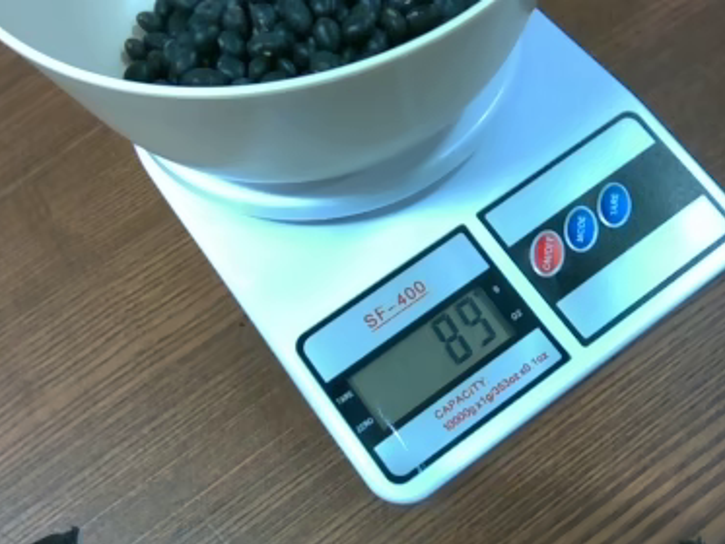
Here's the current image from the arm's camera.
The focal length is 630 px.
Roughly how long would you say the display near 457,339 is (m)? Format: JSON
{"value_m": 0.051}
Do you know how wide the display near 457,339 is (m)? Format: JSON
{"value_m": 0.020}
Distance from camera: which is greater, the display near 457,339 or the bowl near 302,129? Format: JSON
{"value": "display"}
